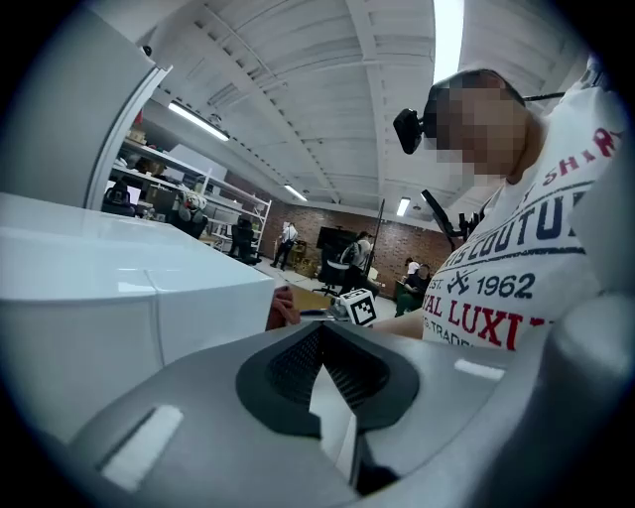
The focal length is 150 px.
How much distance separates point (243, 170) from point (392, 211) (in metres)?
4.746

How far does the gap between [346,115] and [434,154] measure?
1.531m

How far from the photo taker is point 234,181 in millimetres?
4506

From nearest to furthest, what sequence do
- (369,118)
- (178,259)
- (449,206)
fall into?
1. (178,259)
2. (369,118)
3. (449,206)

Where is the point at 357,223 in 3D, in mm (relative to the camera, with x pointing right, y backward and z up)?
(1299, -4783, 883)

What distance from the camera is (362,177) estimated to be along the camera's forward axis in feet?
11.015

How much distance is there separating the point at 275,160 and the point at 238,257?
2740 mm

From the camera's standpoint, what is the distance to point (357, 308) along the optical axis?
0.913ft

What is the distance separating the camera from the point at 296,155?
3116 millimetres

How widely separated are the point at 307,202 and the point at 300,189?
72.0 centimetres

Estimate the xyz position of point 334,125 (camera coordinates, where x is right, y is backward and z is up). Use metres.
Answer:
(0.267, -1.967, 1.987)

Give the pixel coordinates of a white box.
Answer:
(99,288)

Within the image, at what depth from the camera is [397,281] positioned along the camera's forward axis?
4.365m

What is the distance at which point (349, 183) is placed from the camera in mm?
3873

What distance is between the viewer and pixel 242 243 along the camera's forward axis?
249.6 centimetres

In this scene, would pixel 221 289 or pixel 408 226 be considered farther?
pixel 408 226

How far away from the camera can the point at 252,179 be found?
3987 millimetres

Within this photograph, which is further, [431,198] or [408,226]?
[408,226]
